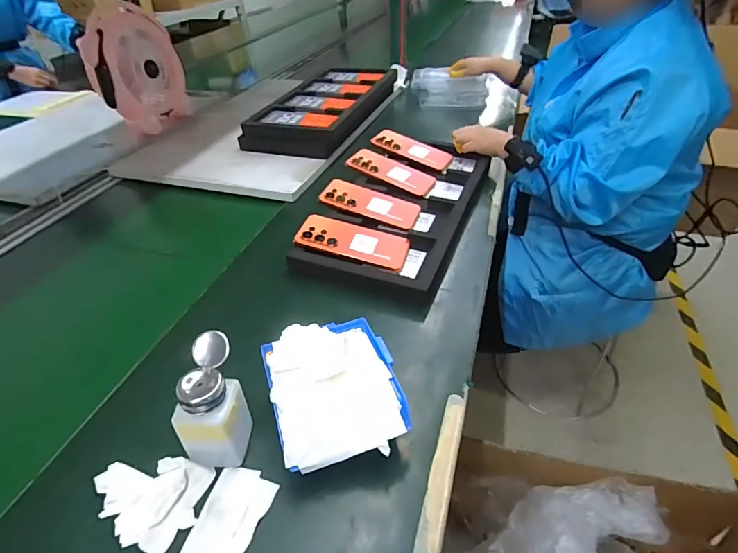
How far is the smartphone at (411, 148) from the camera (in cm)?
89.4
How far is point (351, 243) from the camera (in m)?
0.654
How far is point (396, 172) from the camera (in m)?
0.818
